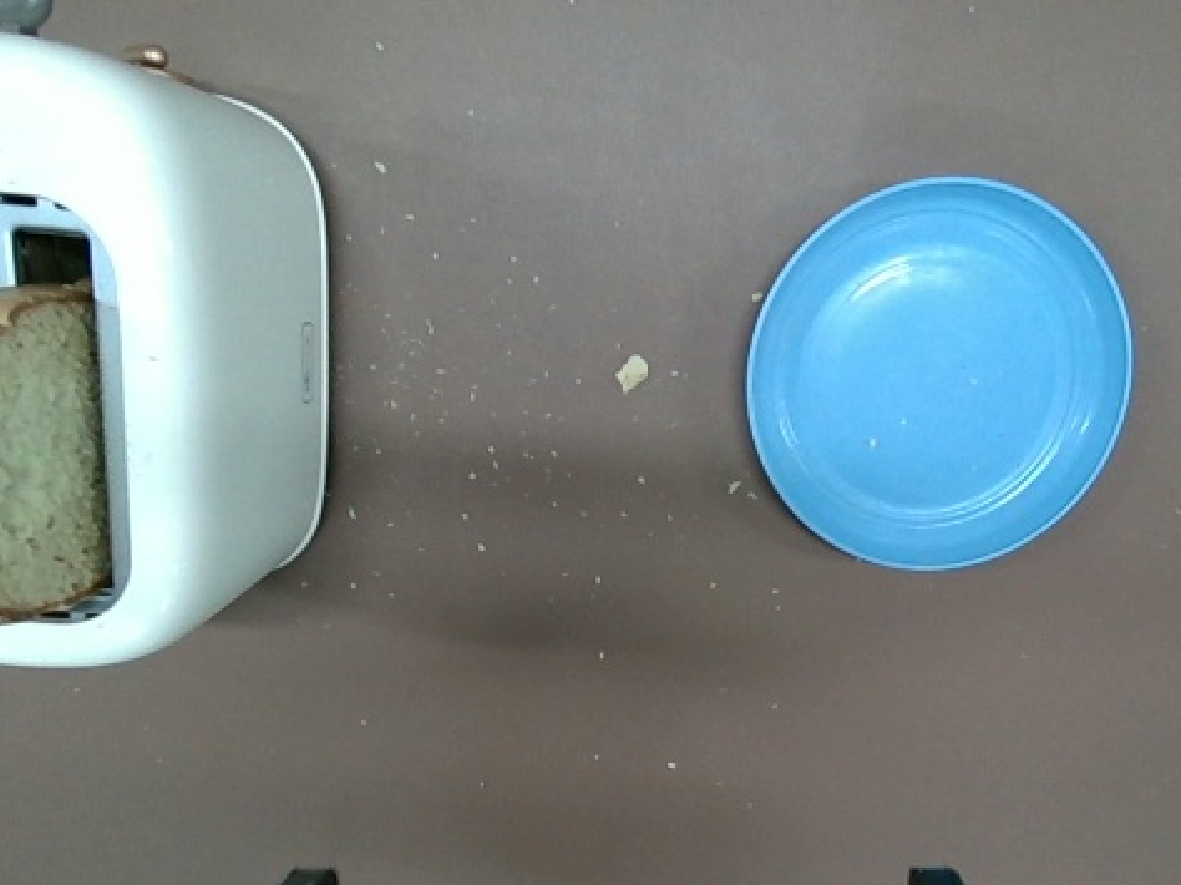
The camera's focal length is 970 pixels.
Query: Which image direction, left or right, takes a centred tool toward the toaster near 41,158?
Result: left
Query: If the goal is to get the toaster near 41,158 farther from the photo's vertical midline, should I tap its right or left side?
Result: right
